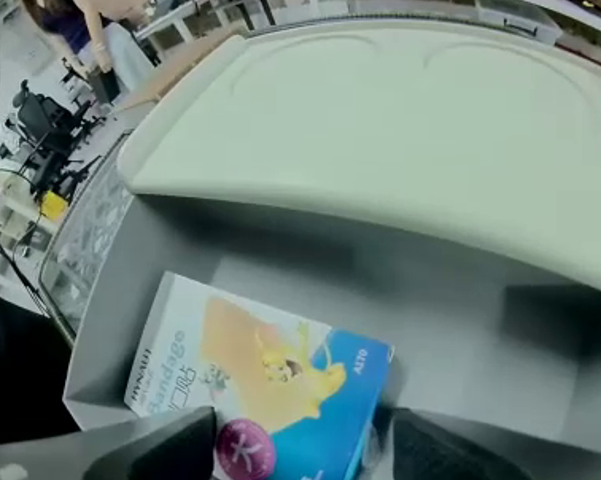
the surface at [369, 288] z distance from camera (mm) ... 117
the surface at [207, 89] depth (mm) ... 137
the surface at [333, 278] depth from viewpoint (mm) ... 126
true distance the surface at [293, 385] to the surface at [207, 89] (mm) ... 169
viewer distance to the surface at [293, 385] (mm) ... 83
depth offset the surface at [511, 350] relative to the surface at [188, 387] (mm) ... -20
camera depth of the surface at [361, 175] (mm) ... 65
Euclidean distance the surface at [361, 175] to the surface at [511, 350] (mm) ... 105
